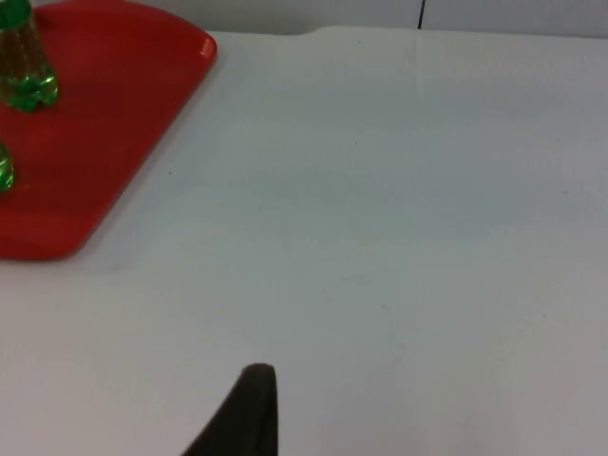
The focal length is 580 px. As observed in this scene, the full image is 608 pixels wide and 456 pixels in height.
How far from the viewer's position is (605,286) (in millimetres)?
473

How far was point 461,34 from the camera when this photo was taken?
2.346 feet

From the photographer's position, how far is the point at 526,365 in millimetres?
427

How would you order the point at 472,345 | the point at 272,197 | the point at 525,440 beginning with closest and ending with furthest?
1. the point at 525,440
2. the point at 472,345
3. the point at 272,197

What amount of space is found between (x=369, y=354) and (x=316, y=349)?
0.039m

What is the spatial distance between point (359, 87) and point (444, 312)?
0.987 feet

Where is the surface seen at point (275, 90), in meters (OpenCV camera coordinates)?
(-0.031, -0.171, 0.643)

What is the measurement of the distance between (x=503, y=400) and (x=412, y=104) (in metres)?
0.340

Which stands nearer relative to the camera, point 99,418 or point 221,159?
point 99,418

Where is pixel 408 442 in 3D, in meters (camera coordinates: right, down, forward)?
(0.070, 0.132, 0.390)

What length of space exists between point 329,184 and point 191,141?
0.152 meters

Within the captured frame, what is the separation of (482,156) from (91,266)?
0.378 meters

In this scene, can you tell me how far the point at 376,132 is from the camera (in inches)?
23.55

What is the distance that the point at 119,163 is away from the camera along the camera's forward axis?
1.839 ft

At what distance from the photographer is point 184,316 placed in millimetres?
453

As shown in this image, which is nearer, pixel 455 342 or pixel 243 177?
pixel 455 342

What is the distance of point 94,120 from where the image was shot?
603 millimetres

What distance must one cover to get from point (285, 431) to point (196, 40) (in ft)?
1.547

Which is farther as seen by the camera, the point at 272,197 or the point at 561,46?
the point at 561,46

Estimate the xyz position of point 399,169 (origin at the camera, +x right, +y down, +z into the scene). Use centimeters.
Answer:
(9.4, -7.3, 56.2)

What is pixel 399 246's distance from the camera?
1.641ft

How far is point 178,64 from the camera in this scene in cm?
66.8

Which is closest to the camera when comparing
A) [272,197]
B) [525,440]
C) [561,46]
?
[525,440]
